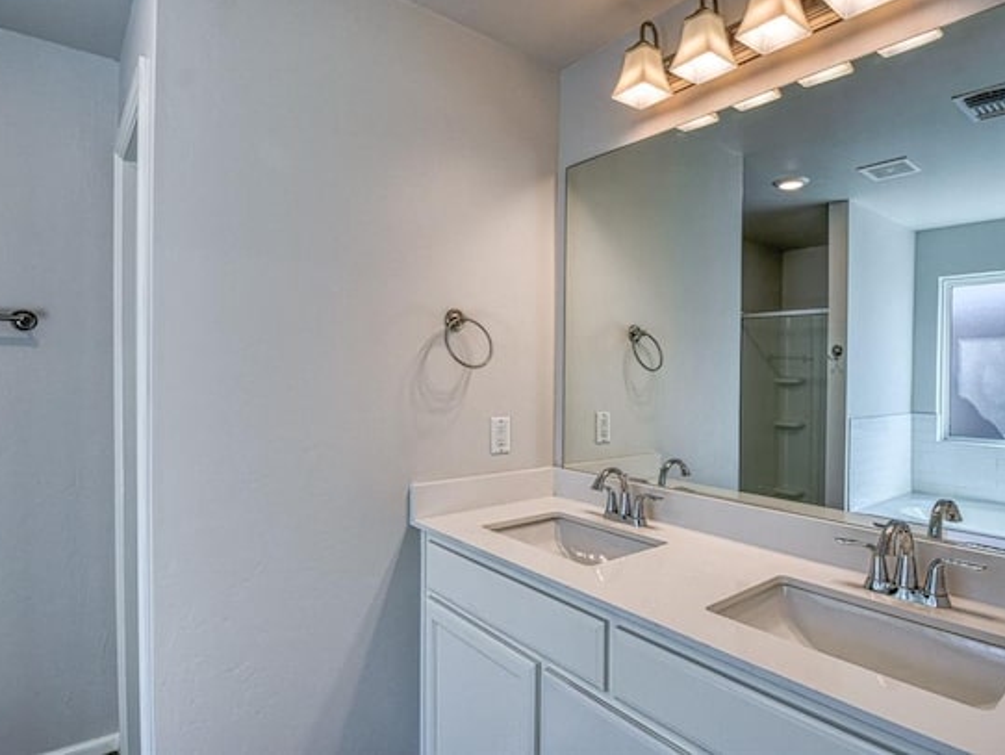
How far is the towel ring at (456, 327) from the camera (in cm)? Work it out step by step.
Edges: (463, 311), (463, 368)
Real span ≈ 17.6 cm
Apparent span = 368 - 311 = 57 px
Focal length ≈ 610 px
Depth = focal length × real span / apparent span = 610 × 17.6 / 57 = 188.4 cm
